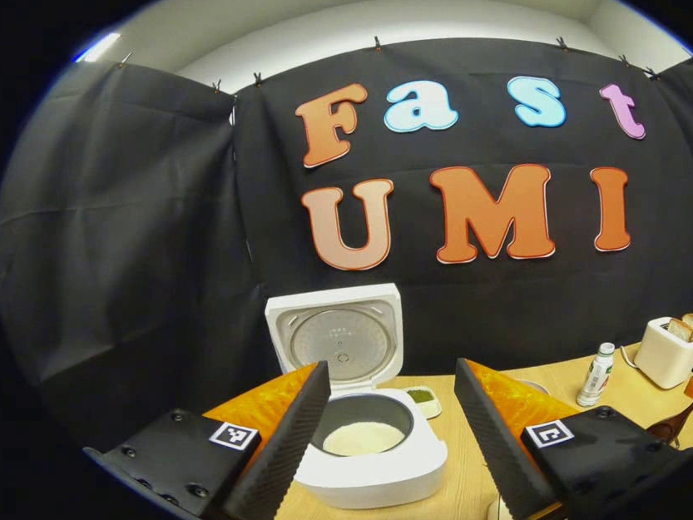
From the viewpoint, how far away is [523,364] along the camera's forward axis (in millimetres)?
631

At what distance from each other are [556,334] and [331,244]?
80.3 centimetres

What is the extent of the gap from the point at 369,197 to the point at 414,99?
41.3 centimetres

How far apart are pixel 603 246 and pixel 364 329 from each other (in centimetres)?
71.1

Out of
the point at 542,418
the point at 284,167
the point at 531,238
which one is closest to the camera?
the point at 542,418

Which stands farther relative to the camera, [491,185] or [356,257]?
[356,257]

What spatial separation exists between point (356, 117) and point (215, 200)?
612mm

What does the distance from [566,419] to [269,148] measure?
114.1 cm

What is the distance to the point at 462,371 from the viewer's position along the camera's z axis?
0.394 feet

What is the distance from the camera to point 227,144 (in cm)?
97.8

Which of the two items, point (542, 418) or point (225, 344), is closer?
point (542, 418)

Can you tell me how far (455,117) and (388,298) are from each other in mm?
657

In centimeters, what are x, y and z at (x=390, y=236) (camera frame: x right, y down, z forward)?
(13.3, -8.0, 79.2)

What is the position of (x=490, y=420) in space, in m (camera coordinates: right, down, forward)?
(0.053, 0.073, 0.075)

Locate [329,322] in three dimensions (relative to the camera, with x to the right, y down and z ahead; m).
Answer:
(-0.033, 0.124, 0.456)

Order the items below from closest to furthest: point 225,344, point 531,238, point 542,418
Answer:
point 542,418 → point 531,238 → point 225,344

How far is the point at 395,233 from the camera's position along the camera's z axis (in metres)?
0.783

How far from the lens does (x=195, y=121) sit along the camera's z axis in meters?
0.816

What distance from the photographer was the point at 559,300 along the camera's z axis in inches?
22.46

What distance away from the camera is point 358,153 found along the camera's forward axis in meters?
0.810

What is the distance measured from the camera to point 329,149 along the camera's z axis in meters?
0.854

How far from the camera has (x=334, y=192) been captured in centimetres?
86.4

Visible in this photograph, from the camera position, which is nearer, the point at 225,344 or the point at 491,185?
the point at 491,185
